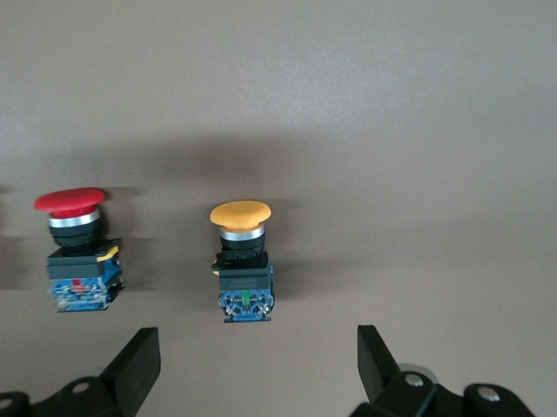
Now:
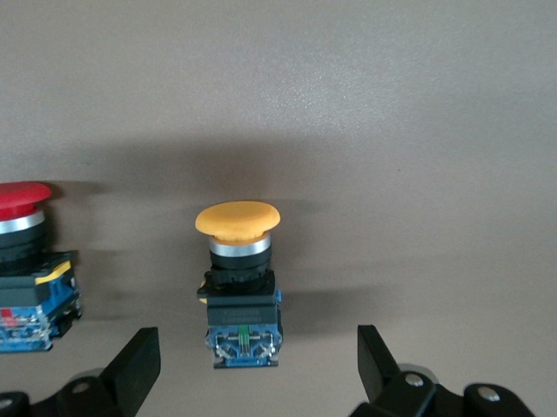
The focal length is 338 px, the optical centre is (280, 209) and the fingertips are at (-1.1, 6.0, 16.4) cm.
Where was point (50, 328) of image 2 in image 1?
[106, 294]
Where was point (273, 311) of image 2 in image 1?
[267, 280]
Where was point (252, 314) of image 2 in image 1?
[251, 282]
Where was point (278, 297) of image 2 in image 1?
[270, 270]
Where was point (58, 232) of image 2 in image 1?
[108, 224]
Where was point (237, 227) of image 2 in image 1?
[240, 219]
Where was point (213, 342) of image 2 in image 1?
[224, 303]
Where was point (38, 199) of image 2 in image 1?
[96, 201]
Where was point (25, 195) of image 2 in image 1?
[87, 199]
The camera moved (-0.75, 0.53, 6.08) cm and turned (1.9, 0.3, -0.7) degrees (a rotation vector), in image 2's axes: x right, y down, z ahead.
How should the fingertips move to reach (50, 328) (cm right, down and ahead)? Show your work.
Same point in image 1: (106, 294)
Lens distortion: small
Corrected for the turn = (106, 294) rotated by (-1.9, -0.3, 0.7) degrees = (101, 304)
Parallax in x = 101 - 50 = 51 px
Pixels from centre = 101 - 280 = -179 px
Depth = (focal length · move right - pixels from centre · move ahead) / parallax = (338 · (-0.75) - (-179) · 6.08) / 51 = (-253.5 - (-1088.32)) / 51 = 834.82 / 51 = 16.4 cm
Right of the camera ≈ -11.3 cm
Down from the camera ≈ 5.9 cm
From the fingertips = (right, down, depth) - fingertips = (-11.3, 5.9, 16.4) - (-1.1, 6.0, 16.4) = (-10.2, -0.1, 0.0) cm
Is that point where the fingertips would close? no
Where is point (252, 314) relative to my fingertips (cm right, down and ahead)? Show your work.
Same point in image 1: (251, 282)
Lens distortion: small
Corrected for the turn = (251, 282) rotated by (-1.9, -0.3, 0.7) degrees = (248, 293)
Parallax in y = 293 - 314 = -21 px
Pixels from centre = 293 - 209 = 84 px
Depth = (focal length · move down - pixels from centre · move ahead) / parallax = (338 · 0.53 - 84 · 6.08) / (-21) = (179.14 - 510.72) / (-21) = -331.58 / (-21) = 15.8 cm
Right of the camera = (x - centre x) · depth / focal length = (252 - 280) · 15.8 / 338 = -1.3 cm
Down from the camera = (y - centre y) · depth / focal length = (314 - 209) · 15.8 / 338 = 4.9 cm
From the fingertips = (right, down, depth) - fingertips = (-1.3, 4.9, 15.8) - (-1.1, 6.0, 16.4) = (-0.2, -1.1, -0.6) cm
Is that point where the fingertips would close? maybe
